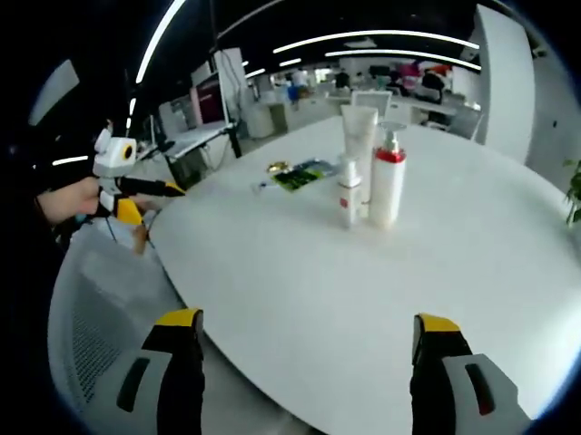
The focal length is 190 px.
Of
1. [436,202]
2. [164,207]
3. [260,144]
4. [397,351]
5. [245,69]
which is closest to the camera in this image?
[397,351]

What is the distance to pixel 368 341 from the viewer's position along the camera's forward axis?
175 millimetres

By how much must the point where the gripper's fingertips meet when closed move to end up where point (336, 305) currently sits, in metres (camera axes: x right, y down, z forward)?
(0.029, 0.040, 0.088)

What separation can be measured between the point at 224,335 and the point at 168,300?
0.445ft

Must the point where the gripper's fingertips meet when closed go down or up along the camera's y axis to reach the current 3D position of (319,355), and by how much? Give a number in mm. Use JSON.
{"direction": "down", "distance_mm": 83}

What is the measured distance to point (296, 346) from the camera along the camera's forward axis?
0.184 m

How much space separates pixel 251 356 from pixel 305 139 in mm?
751

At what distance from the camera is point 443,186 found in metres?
0.360

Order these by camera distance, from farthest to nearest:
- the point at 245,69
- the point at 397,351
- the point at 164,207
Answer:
the point at 245,69 > the point at 164,207 > the point at 397,351

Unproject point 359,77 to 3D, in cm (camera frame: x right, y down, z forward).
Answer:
(123.0, -323.3, 309.0)

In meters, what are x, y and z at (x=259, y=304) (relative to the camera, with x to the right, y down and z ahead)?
(-0.057, 0.101, 0.232)

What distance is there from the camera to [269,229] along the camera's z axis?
338 mm

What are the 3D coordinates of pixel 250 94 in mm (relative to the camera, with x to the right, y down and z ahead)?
(-1061, -2664, 3095)

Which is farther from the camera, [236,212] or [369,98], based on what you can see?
[369,98]

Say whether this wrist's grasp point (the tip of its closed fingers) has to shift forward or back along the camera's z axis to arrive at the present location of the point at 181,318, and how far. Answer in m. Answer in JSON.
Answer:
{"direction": "back", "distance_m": 0.044}

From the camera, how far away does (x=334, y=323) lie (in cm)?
19.8

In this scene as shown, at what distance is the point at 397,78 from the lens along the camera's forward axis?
8.797ft

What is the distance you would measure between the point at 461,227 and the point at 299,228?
0.991 ft

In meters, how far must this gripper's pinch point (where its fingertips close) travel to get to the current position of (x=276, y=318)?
0.112

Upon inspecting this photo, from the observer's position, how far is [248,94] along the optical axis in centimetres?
307.9

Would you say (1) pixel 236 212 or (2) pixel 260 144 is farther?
(2) pixel 260 144

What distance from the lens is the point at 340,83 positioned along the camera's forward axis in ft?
10.928

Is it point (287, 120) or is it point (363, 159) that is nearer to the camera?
point (363, 159)

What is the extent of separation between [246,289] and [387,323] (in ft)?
0.617

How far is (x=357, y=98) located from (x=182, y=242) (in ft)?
5.785

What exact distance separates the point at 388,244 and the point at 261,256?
19.5 centimetres

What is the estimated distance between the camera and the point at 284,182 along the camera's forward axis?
460 millimetres
